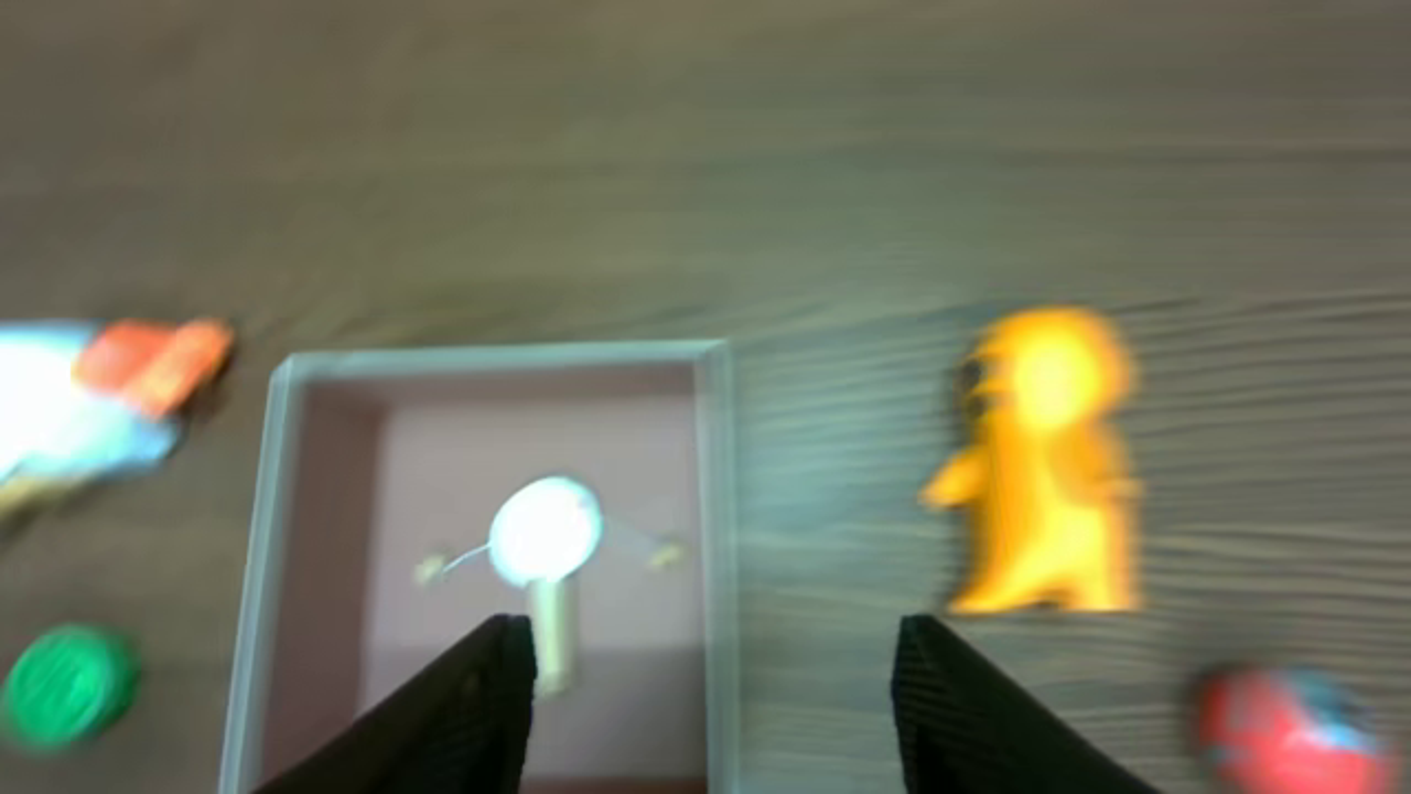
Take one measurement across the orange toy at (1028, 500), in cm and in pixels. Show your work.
Real size ≈ 12.8 cm
Edges: (1025, 312), (1030, 603)
Size in pixels = sqrt((1030 - 1025)^2 + (603 - 312)^2) = 291 px
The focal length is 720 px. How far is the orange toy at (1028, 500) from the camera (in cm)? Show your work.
Depth = focal length * real size / size in pixels = 720 * 12.8 / 291 = 31.7 cm
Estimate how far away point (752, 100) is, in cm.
42.2
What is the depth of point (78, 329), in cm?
42.5
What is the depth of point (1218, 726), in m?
0.304
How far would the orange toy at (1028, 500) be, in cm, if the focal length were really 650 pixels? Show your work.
Depth = focal length * real size / size in pixels = 650 * 12.8 / 291 = 28.6 cm
